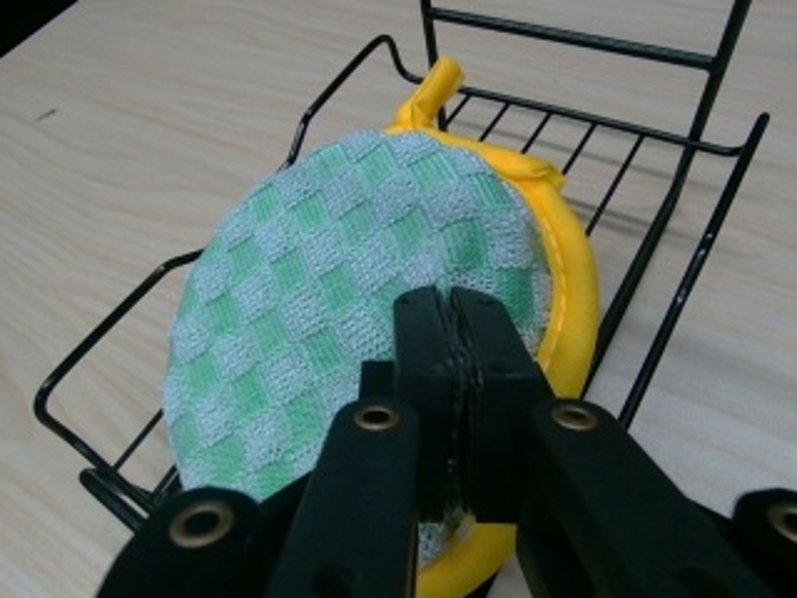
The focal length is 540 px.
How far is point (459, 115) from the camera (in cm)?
26.9
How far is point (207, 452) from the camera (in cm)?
13.5
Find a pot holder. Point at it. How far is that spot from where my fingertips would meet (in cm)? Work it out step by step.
Where the fingertips would meet: at (438, 330), depth ≈ 11.2 cm
Pot holder: at (412, 208), depth ≈ 12.9 cm
Forward = object depth − fingertip depth = 12.9 − 11.2 = 1.7 cm
Right of the fingertips ≈ -0.5 cm
Down from the fingertips ≈ -2.8 cm
Straight-line distance = √(forward² + right² + down²) = √(1.7² + (-0.5)² + (-2.8)²) = 3.3 cm
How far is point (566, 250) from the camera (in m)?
0.138
